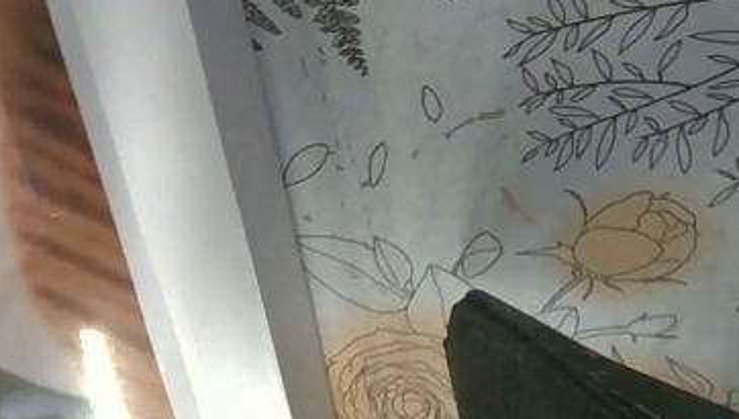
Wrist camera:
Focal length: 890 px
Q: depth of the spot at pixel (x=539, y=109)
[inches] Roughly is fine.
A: 6
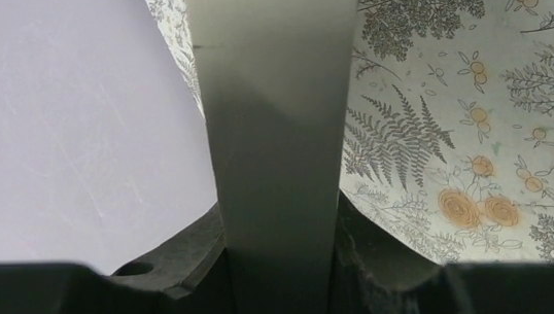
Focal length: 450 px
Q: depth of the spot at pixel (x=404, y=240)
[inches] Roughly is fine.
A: 18
